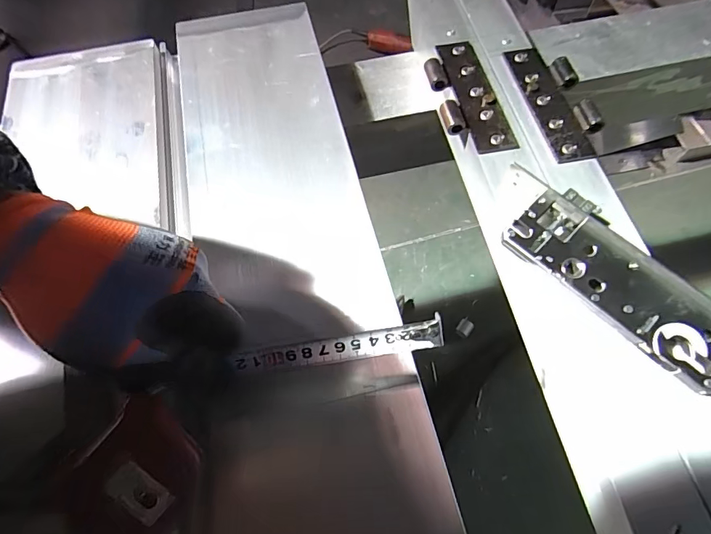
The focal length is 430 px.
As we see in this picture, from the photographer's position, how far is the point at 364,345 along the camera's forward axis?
25.6 cm

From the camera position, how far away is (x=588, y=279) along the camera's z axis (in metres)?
0.32

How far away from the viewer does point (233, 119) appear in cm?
42.0

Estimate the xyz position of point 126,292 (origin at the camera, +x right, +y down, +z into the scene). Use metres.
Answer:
(-0.114, 0.013, 0.215)

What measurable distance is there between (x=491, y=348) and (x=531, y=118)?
0.59 metres

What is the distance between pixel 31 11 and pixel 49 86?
136.0 cm

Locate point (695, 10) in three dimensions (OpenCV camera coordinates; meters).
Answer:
(0.444, -0.336, 0.564)

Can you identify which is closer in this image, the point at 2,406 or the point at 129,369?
the point at 129,369

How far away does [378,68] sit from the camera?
533 millimetres

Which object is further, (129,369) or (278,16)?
(278,16)

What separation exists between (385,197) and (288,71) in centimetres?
64.1

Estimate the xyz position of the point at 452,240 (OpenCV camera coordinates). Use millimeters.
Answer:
(233, -63, 1036)

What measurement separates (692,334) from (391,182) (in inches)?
33.23

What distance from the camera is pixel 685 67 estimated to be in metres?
0.53

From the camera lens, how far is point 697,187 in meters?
1.09

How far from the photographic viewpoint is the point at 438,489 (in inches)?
11.45

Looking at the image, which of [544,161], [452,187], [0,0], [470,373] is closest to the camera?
[544,161]

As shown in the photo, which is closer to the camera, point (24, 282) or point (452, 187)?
point (24, 282)

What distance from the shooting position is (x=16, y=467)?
0.28m

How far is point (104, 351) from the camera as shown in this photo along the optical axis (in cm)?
21.3

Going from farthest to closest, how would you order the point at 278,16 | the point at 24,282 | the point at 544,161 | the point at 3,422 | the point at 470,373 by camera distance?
the point at 470,373 → the point at 278,16 → the point at 544,161 → the point at 3,422 → the point at 24,282

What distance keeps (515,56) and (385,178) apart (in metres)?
0.64

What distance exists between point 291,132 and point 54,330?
0.27 m
